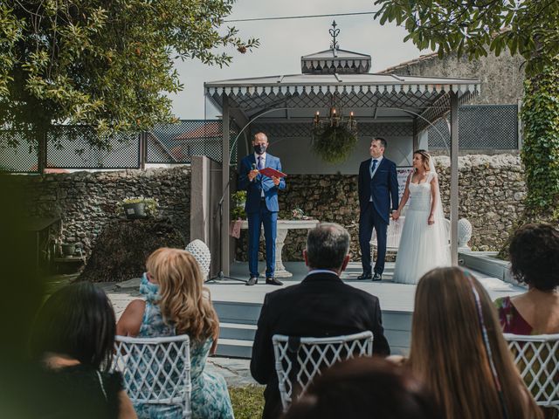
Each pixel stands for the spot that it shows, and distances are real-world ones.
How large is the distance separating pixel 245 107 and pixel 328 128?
1.56 metres

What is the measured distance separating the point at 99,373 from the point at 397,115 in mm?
10269

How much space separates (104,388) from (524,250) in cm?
214

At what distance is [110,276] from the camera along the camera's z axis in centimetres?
1119

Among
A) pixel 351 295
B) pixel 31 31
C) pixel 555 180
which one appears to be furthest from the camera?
pixel 555 180

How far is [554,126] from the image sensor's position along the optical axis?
10.3 m

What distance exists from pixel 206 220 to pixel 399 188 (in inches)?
166

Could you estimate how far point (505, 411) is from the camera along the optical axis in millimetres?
1636

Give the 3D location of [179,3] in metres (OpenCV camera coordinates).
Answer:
(-1.55, -3.19, 8.98)

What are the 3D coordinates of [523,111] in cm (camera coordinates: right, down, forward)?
(452, -182, 1073)

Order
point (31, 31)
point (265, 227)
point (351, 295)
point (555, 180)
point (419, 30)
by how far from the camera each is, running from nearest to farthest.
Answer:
point (351, 295) → point (419, 30) → point (31, 31) → point (265, 227) → point (555, 180)

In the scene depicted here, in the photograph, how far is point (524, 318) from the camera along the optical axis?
9.36ft

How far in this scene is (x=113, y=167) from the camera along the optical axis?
12.7m

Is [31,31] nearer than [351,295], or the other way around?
[351,295]

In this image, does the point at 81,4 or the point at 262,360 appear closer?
the point at 262,360

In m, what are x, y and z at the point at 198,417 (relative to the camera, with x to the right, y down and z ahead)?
(-0.46, 1.18, 3.28)

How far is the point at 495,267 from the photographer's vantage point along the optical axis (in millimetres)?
8844

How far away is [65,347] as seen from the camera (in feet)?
6.57

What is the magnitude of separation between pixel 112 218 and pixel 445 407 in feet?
38.5

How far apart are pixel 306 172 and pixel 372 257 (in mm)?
2260

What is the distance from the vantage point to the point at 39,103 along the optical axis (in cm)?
79

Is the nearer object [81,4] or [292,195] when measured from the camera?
[81,4]

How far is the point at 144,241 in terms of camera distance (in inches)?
448
